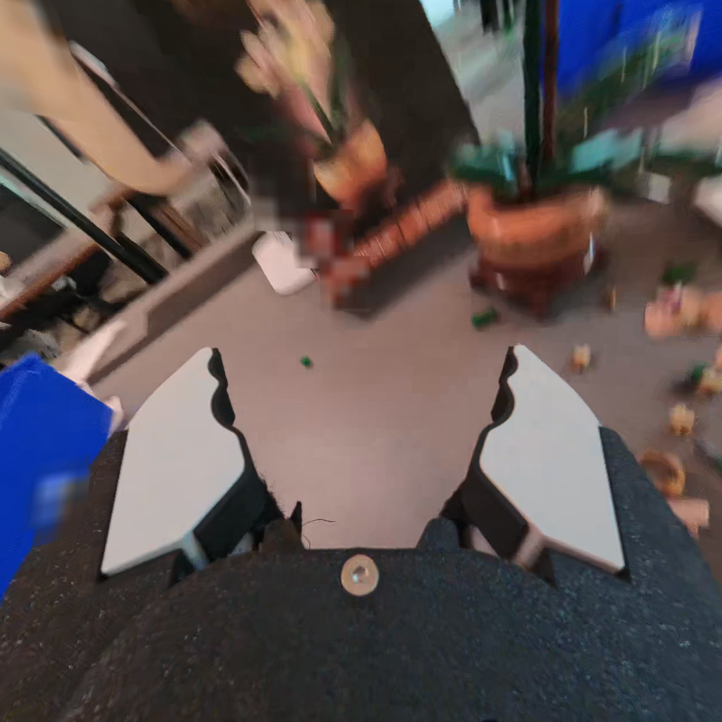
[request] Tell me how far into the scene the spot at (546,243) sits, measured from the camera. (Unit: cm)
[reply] 18.6
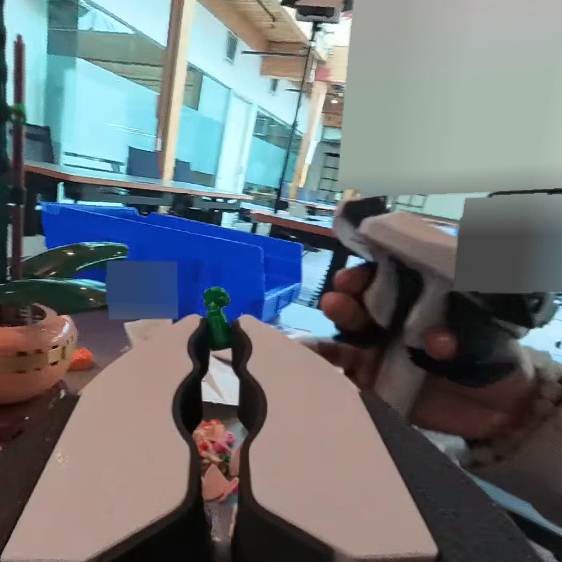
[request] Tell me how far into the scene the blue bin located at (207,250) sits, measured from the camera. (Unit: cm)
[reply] 47.2
